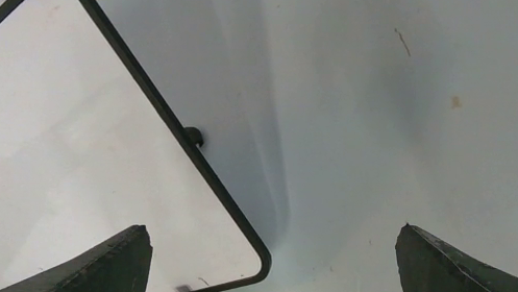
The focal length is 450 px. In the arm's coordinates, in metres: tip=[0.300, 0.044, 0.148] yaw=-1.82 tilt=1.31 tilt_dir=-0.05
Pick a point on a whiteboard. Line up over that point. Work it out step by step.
Whiteboard: pixel (33, 155)
Spot straight below the gripper: (416, 281)
Offset right in the picture ≈ -0.193 m
Offset up in the picture ≈ 0.080 m
Picture right, in the arm's axes = (cos(yaw), sin(yaw)) = (cos(-1.82), sin(-1.82)) = (-0.247, -0.969)
Picture up, in the arm's axes = (-sin(yaw), cos(yaw)) = (0.969, -0.247)
Move = offset right × picture right + offset up × picture up = -0.193 × (-0.247, -0.969) + 0.080 × (0.969, -0.247) = (0.125, 0.167) m
New position = tip + move = (0.300, 0.044) + (0.125, 0.167) = (0.425, 0.211) m
Length of the move = √(0.125² + 0.167²) = 0.209 m
Lined up before the move (within 0.02 m)? 0.209 ≥ 0.02, so no
